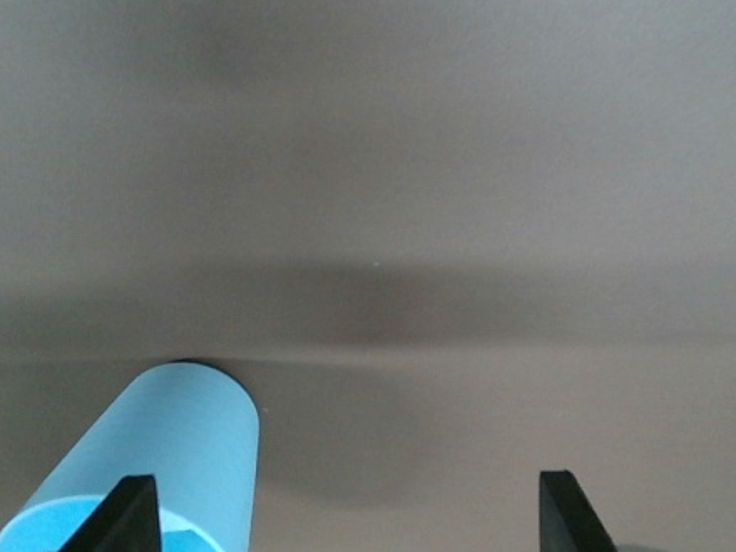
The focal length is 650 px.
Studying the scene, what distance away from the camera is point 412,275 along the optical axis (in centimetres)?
23.9

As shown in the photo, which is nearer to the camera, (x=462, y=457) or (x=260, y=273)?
(x=260, y=273)

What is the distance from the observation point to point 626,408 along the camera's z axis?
0.863ft

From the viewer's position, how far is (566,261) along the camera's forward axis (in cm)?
23.4

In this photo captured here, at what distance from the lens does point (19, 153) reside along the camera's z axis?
223mm

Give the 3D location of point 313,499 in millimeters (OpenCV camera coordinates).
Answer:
(-24, 99, 292)

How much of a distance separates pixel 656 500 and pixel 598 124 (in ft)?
0.578

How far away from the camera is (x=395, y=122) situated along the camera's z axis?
21.3 cm

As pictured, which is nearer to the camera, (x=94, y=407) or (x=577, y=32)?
(x=577, y=32)

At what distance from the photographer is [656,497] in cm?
28.5

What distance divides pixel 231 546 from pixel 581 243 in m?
0.152

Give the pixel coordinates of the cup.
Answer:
(163,494)

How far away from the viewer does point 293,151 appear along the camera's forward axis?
0.219 metres

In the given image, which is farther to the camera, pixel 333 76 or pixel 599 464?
pixel 599 464

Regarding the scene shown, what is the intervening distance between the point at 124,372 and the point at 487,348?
0.473 ft

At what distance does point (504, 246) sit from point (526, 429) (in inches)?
3.34

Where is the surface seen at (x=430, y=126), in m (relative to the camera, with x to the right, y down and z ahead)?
(0.021, -0.050, 0.213)

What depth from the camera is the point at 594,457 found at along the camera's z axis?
0.904ft
